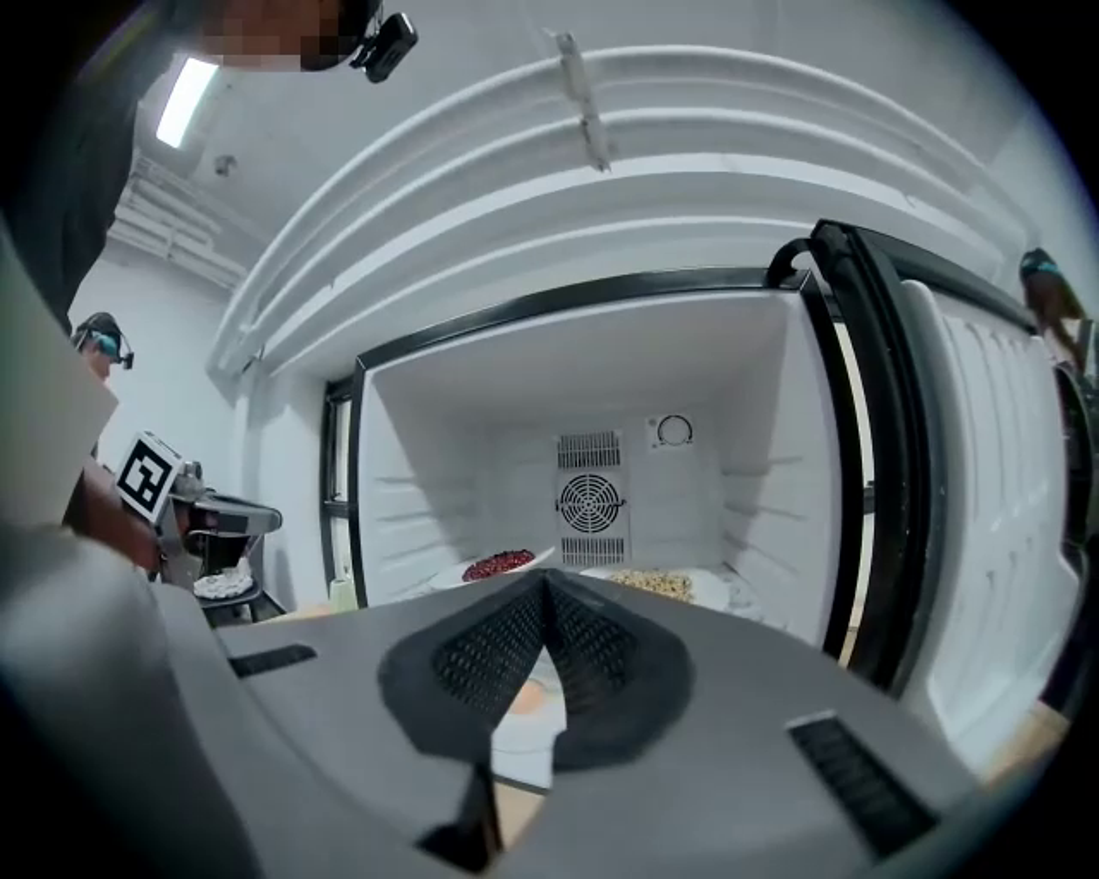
depth of the fan vent at column 589, row 505 -> I'd say 35.4 cm.
Is the fan vent at column 589, row 505's width under 20 cm? Return a boolean. -> True
